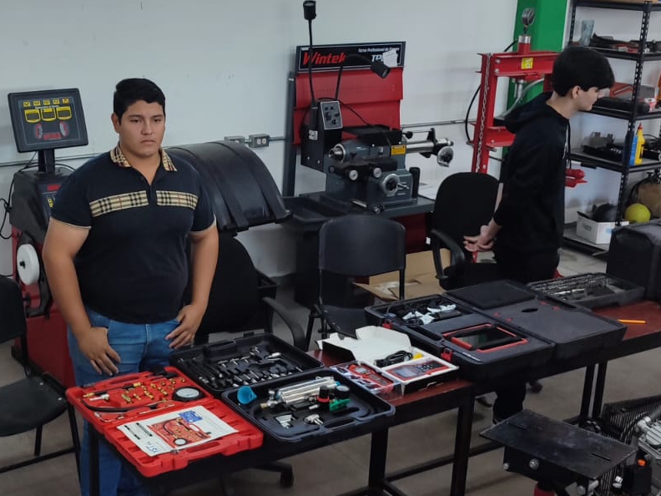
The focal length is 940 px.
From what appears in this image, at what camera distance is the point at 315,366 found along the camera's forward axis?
2.49m

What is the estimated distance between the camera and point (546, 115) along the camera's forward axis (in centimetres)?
323

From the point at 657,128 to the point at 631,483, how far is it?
4.90m

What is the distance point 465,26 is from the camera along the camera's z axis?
5578mm

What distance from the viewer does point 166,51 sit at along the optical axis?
439 centimetres

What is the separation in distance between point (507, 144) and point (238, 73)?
66.9 inches

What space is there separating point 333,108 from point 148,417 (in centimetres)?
285

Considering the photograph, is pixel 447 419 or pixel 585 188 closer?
pixel 447 419

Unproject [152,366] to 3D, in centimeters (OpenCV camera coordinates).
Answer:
(-52, 34, 268)

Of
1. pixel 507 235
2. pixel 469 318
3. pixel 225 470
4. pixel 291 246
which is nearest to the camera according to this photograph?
pixel 225 470

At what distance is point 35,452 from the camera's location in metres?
3.30

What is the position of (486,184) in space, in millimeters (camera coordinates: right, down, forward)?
(680, -284, 4268)

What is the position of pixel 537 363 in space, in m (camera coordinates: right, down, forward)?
(0.56, 0.32, 2.68)

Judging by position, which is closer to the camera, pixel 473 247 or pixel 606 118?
pixel 473 247

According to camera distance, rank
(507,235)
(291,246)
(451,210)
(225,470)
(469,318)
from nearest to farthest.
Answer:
(225,470), (469,318), (507,235), (451,210), (291,246)

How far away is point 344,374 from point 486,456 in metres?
1.32

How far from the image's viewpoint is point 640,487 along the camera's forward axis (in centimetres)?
250

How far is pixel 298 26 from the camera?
4.82 meters

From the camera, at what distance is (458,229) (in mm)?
4283

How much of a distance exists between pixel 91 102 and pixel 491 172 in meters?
2.80

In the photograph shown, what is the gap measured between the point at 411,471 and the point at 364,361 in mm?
800

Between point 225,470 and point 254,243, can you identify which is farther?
point 254,243

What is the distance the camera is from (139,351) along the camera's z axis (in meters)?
2.64
